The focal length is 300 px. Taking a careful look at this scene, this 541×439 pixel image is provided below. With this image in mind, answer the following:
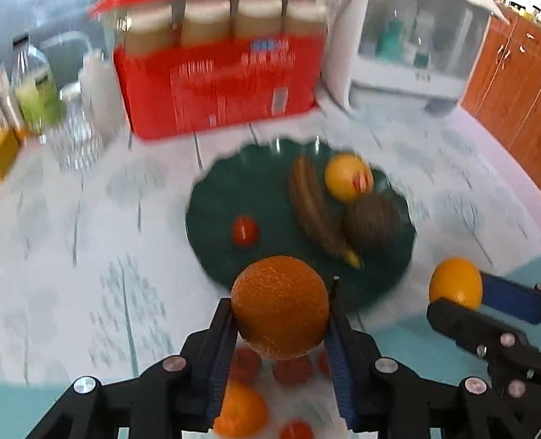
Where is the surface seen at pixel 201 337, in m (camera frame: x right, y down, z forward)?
(-0.023, 0.038, 0.092)

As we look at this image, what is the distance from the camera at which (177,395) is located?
0.224 ft

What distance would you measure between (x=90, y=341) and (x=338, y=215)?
287 mm

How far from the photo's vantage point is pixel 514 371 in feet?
0.235

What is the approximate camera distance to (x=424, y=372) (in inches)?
9.04

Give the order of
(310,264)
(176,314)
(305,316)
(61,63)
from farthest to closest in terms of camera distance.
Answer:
(61,63)
(310,264)
(176,314)
(305,316)

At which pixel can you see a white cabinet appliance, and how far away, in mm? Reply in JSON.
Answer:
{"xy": [410, 46], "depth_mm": 386}

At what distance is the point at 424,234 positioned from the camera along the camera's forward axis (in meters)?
0.332

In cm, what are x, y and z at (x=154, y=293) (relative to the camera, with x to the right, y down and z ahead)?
(-11.0, 6.9, 26.8)

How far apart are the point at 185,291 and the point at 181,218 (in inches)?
3.48

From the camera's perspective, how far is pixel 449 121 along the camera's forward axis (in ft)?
1.705

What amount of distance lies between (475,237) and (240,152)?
1.071ft

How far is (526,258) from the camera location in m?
0.318

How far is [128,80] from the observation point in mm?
313

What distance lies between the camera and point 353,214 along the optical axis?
0.909ft

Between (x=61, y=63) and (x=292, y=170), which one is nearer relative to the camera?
(x=292, y=170)

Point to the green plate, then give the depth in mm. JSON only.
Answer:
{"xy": [218, 213], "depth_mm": 319}

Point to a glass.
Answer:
(78,135)

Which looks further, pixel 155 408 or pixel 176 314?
pixel 176 314

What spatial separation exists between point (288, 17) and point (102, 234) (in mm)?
349
